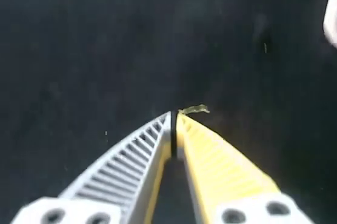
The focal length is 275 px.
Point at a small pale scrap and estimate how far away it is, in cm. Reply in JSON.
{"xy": [194, 110], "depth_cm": 17.2}
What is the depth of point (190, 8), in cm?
20.3
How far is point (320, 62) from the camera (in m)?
0.169
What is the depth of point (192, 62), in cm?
18.5
